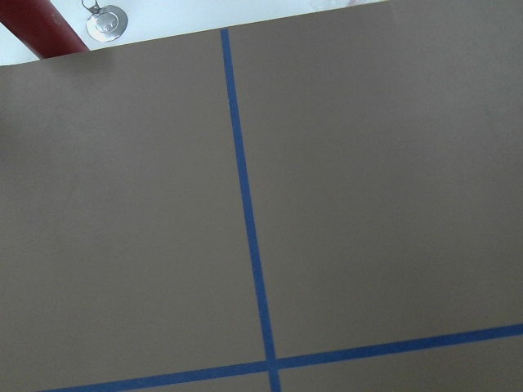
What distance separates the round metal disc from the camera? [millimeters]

Around 613 millimeters

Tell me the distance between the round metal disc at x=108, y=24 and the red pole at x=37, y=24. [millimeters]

Around 168 millimeters

